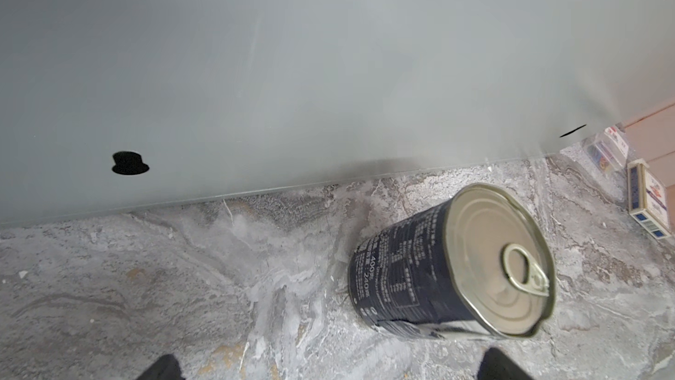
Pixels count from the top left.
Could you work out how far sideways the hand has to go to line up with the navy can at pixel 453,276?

right 0.059 meters

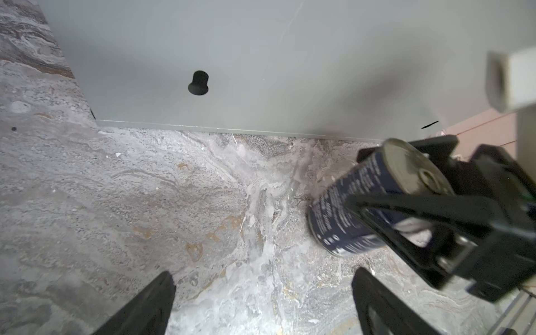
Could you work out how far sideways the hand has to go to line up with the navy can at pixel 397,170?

right 0.108 meters

